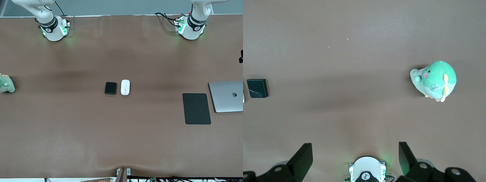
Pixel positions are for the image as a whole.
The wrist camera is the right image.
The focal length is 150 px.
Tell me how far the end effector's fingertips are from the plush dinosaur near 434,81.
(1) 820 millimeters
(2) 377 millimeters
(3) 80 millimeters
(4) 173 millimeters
2

